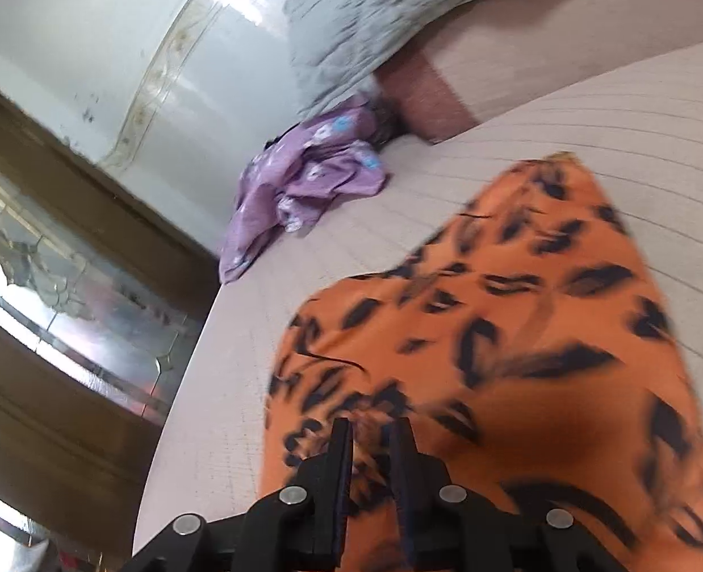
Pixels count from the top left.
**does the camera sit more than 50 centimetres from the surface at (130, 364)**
Yes.

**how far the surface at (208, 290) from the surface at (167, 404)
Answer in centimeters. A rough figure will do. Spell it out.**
Thirty-seven centimetres.

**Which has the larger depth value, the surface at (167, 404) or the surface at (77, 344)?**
The surface at (167, 404).

